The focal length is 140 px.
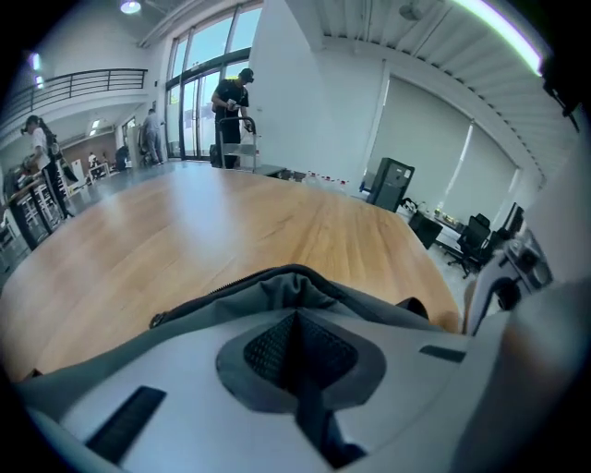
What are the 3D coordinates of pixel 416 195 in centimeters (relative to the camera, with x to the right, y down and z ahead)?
(225.5, -78.2, 200.3)

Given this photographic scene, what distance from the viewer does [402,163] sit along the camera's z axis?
1348 mm

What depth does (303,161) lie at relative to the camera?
2.290 metres

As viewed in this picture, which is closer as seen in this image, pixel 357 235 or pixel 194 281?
pixel 194 281

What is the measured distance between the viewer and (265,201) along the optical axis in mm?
341

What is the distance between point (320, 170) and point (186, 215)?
2.447m

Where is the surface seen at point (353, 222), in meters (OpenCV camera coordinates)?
(0.146, -0.039, 0.325)

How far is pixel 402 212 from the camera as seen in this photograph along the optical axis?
221.7 centimetres

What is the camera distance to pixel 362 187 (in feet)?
7.409

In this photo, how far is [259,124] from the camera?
211.1 centimetres

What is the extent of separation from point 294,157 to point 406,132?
199.8cm

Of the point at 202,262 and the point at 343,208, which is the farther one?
the point at 343,208

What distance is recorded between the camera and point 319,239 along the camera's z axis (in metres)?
0.246

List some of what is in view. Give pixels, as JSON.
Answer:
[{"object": "toothed zipper track", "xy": [232, 285]}]

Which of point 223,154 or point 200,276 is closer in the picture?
point 200,276

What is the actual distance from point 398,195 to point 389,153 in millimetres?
855

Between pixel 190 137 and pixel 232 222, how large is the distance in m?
4.714

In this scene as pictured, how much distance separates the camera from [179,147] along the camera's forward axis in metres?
3.014
